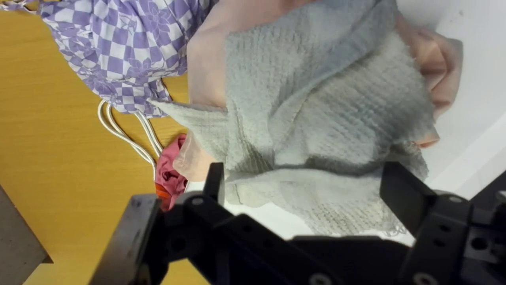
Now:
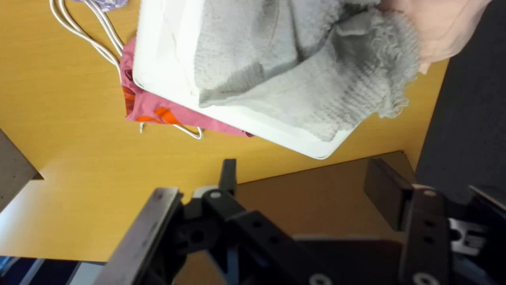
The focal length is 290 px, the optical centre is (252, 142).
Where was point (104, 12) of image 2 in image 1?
[148, 118]
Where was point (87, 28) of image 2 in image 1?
[129, 130]
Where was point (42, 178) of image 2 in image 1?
[51, 262]
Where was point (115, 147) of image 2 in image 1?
hidden
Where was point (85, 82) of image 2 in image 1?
[117, 176]
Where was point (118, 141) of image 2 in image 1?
hidden
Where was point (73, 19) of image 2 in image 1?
[116, 123]
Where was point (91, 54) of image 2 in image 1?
[129, 152]
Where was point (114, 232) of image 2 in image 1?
out of view
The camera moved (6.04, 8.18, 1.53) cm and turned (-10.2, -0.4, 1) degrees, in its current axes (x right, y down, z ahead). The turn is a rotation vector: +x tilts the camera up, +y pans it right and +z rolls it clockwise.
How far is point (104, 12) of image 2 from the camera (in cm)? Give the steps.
In image 1: (148, 118)
Lens distortion: small
With the camera's turn undone = (148, 118) rotated by (10.2, 0.4, -1) degrees = (146, 67)
Shift in y = 67 - 12 = 55 px
Pixels from centre = 67 - 142 = -75 px
Depth = (focal length * move down - pixels from centre * move ahead) / shift = (290 * 8.18 - (-75) * 1.53) / 55 = (2372.2 - (-114.75)) / 55 = 2486.95 / 55 = 45.2 cm
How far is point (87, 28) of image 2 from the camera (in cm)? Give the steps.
In image 1: (129, 130)
Lens distortion: small
With the camera's turn undone = (129, 130) rotated by (10.2, 0.4, -1) degrees = (128, 80)
Shift in y = 80 - 28 = 52 px
Pixels from centre = 80 - 142 = -62 px
Depth = (focal length * move down - pixels from centre * move ahead) / shift = (290 * 8.18 - (-62) * 1.53) / 52 = (2372.2 - (-94.86)) / 52 = 2467.06 / 52 = 47.4 cm
